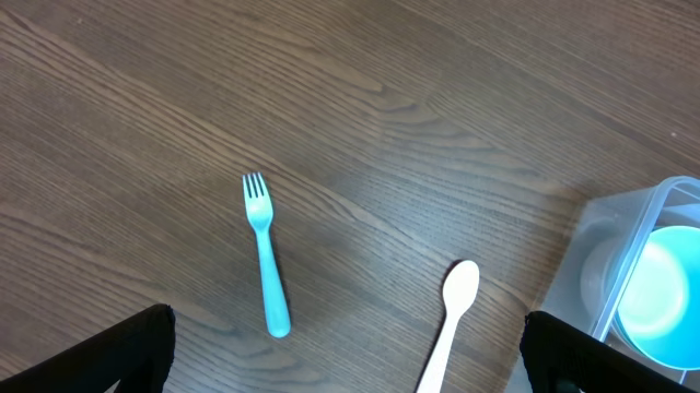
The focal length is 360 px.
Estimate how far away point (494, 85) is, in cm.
37.3
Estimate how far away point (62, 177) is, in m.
0.346
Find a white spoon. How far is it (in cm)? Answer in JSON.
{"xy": [461, 285], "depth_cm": 34.7}
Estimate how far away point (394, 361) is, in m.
0.346
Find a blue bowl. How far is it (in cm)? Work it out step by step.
Location: (657, 318)
Endpoints: (657, 230), (657, 361)
Span in pixels = 361 - 230 = 131 px
Actual span ≈ 11.3 cm
Distance from the camera = focal length * actual span / span in pixels = 360 * 11.3 / 131 = 31.1 cm
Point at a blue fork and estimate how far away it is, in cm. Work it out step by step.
Location: (256, 195)
Endpoints: (253, 174), (279, 338)
Span in pixels = sqrt((279 - 253)^2 + (338 - 174)^2) = 166 px
Actual span ≈ 15.9 cm
Distance from the camera = focal length * actual span / span in pixels = 360 * 15.9 / 166 = 34.5 cm
